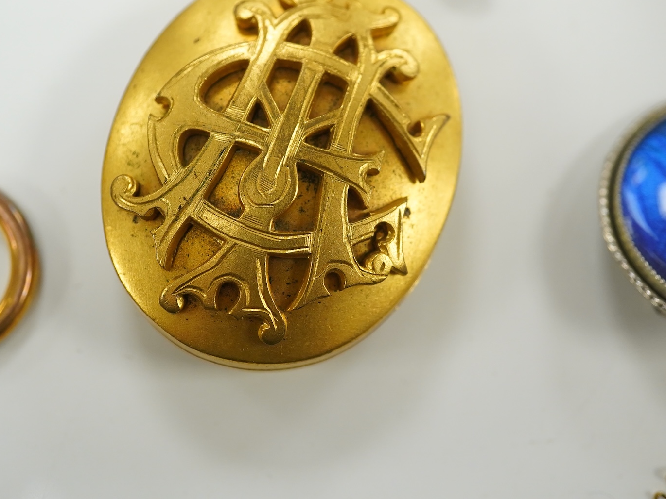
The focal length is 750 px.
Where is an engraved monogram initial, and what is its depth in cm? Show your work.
Pixel: (281, 153)
Opposite edges: (213, 308), (350, 2)
Span in the image = sqrt((350 - 213)**2 + (308 - 2)**2) = 335 px
Actual span ~ 3.5 cm
Distance from the camera = focal length * actual span / span in the image = 750 * 3.5 / 335 = 7.8 cm
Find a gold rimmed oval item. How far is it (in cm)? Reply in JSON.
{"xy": [282, 158], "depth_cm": 7.8}
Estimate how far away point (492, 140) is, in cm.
9.4
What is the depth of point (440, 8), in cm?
9.9
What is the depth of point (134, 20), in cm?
9.6
